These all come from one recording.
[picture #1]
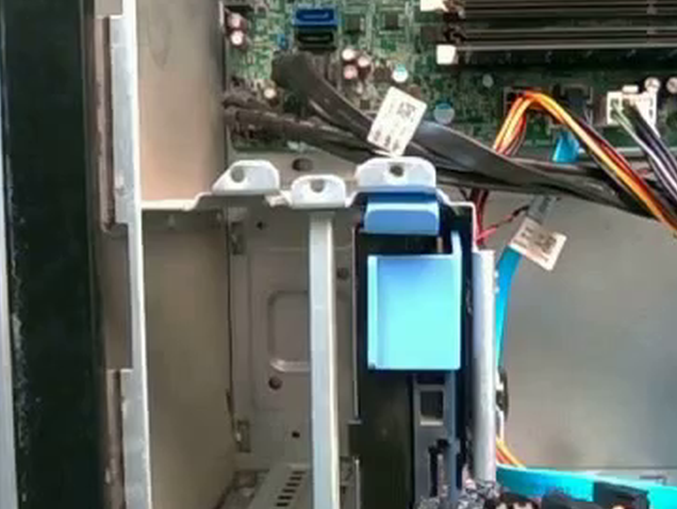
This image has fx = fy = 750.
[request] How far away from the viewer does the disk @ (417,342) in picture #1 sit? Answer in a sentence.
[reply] The depth of the disk @ (417,342) in picture #1 is 16.9 cm.
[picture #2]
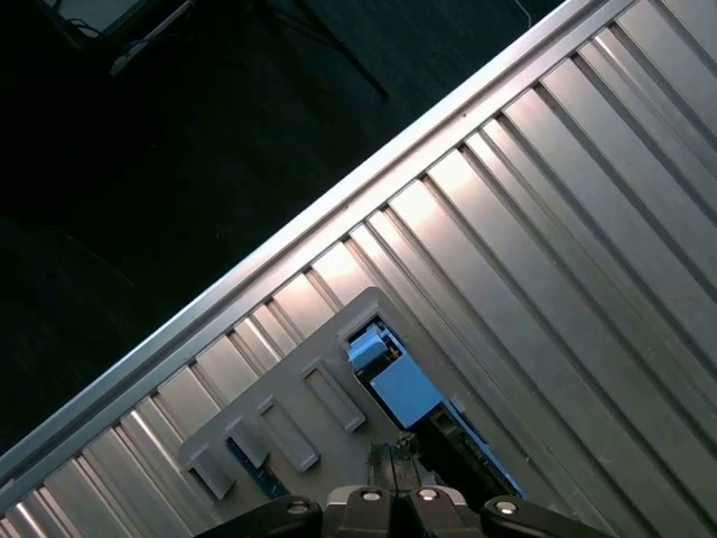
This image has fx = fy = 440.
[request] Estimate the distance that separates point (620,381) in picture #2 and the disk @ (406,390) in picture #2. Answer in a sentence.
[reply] The Euclidean distance from point (620,381) in picture #2 to the disk @ (406,390) in picture #2 measures 23.6 cm.
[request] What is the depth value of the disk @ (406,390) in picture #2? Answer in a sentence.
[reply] The disk @ (406,390) in picture #2 sits 19.7 cm from the camera.
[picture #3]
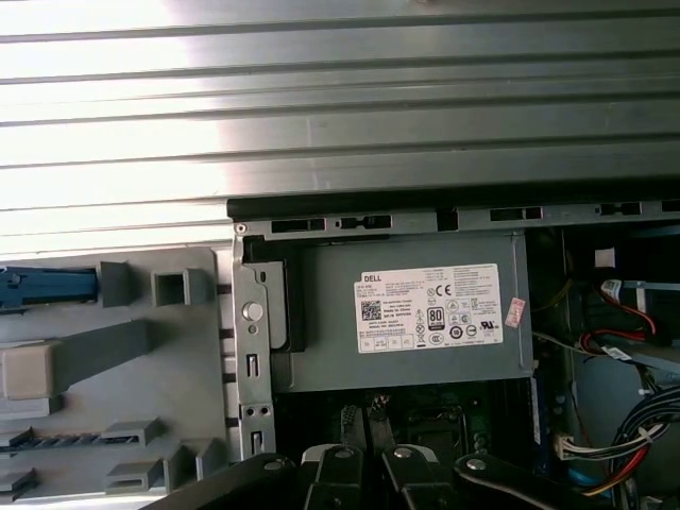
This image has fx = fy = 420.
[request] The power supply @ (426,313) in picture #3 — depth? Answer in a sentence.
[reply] The distance between the lens and the power supply @ (426,313) in picture #3 is 22.2 cm.
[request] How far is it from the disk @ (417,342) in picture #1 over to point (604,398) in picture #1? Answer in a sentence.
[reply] The distance of the disk @ (417,342) in picture #1 from point (604,398) in picture #1 is about 18.7 cm.
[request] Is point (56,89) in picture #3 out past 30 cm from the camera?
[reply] yep
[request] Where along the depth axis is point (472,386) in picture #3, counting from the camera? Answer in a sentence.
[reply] Point (472,386) in picture #3 lies at roughly 36.0 cm from the camera.
